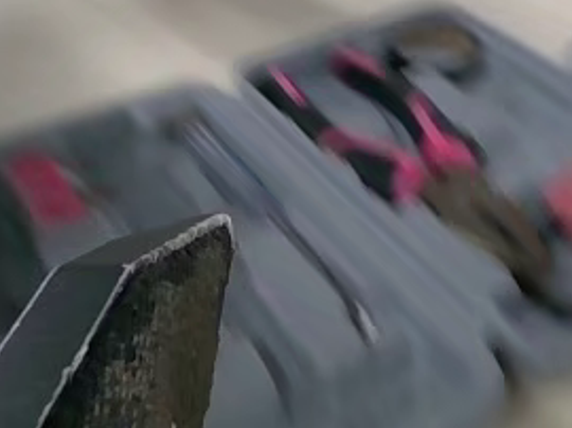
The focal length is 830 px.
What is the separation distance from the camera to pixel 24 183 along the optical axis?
314mm

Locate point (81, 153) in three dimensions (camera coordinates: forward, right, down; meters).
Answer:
(0.332, -0.076, -0.023)

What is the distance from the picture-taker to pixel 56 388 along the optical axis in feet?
0.21

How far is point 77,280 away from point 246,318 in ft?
0.59

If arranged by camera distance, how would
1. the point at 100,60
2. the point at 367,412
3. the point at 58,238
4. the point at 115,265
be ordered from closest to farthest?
the point at 115,265, the point at 367,412, the point at 58,238, the point at 100,60

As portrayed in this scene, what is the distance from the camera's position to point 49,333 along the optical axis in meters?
0.07

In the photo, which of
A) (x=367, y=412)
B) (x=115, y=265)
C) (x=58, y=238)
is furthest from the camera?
(x=58, y=238)

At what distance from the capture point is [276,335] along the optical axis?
249mm

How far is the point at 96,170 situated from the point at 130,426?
0.26 m

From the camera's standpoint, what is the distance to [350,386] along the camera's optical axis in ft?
0.78

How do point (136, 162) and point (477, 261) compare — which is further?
point (136, 162)

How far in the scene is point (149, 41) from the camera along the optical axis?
41.5 centimetres

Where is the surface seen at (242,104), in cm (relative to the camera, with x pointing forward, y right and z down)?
(33.5, -1.7, -4.3)

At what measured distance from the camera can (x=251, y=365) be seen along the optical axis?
0.794ft

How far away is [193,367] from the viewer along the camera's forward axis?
0.298ft

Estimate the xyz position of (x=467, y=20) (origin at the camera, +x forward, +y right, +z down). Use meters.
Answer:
(0.377, 0.084, -0.090)

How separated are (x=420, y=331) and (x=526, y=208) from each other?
66 millimetres

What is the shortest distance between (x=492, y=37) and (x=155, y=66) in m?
0.15

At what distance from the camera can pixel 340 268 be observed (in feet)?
0.87

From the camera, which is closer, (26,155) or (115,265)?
(115,265)

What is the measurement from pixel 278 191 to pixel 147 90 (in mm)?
115

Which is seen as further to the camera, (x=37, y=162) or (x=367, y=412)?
(x=37, y=162)
